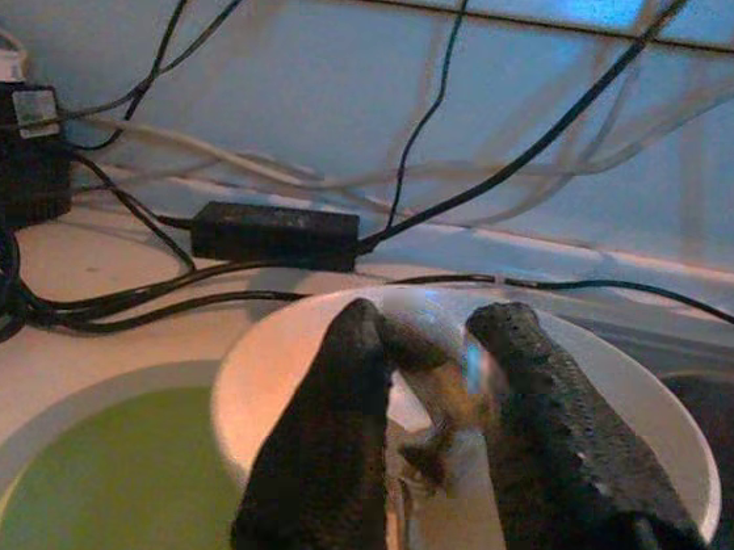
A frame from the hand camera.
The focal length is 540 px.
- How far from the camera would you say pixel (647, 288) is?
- roughly 41.9 cm
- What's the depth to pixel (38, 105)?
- roughly 41.7 cm
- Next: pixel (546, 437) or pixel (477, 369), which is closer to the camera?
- pixel (546, 437)
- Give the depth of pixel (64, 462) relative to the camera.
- roughly 20.3 cm
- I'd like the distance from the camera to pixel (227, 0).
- roughly 39.4 cm
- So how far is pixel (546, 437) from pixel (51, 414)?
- roughly 25.6 cm
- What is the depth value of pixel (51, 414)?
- roughly 25.0 cm
